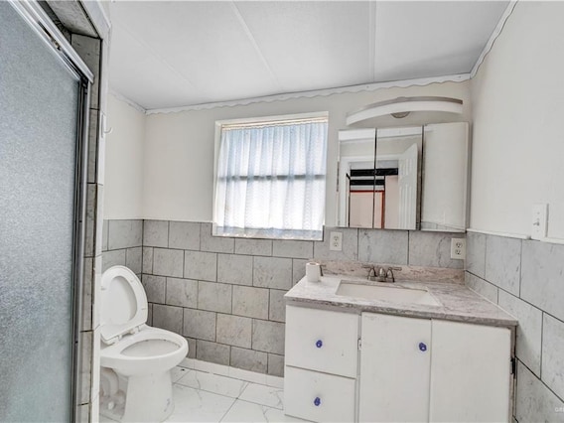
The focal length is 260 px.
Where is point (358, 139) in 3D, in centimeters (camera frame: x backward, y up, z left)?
(-171, 48, -52)

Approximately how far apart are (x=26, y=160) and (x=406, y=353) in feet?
4.81

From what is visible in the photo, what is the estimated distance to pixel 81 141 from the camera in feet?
2.95

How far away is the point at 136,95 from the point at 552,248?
2550 millimetres

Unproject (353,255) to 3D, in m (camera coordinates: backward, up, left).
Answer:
(-1.74, -0.30, -0.49)

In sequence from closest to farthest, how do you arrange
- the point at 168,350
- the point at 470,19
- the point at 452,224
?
the point at 470,19
the point at 452,224
the point at 168,350

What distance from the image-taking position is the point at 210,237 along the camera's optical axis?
83.2 inches

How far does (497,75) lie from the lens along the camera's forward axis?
1.16 metres

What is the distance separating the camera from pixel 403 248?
5.39 feet

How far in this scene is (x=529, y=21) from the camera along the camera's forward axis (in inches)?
35.9

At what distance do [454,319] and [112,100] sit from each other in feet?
8.21

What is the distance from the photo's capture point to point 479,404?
1.01m

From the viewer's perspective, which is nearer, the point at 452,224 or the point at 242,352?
the point at 452,224

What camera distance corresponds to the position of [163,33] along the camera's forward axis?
133 cm

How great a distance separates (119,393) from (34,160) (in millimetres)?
1714

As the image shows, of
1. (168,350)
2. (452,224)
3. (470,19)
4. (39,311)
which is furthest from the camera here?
(168,350)

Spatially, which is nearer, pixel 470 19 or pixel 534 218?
pixel 534 218

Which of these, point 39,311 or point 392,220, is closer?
point 39,311

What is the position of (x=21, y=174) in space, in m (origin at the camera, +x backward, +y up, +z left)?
(-0.66, 0.09, 0.63)

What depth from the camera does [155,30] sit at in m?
1.31

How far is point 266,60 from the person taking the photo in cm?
151

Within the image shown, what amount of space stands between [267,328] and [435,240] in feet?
4.28

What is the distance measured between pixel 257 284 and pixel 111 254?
110cm
